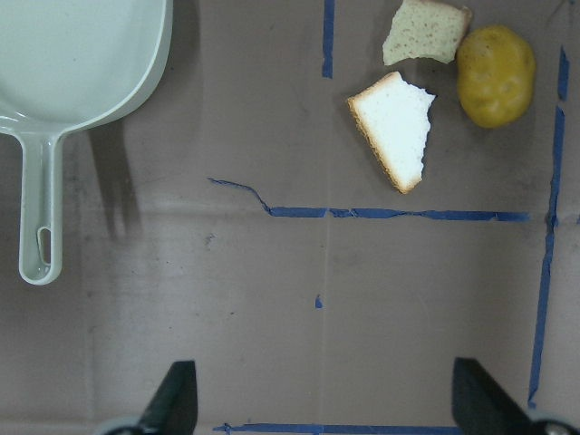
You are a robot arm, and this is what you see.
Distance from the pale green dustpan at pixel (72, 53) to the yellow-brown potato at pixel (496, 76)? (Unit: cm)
Just about 40.1 cm.
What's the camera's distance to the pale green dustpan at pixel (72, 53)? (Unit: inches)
It's roughly 16.2 in from the lens.
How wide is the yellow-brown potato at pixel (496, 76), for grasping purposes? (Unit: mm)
That'd be about 67 mm.
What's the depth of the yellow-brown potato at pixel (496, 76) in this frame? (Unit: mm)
Around 377 mm.
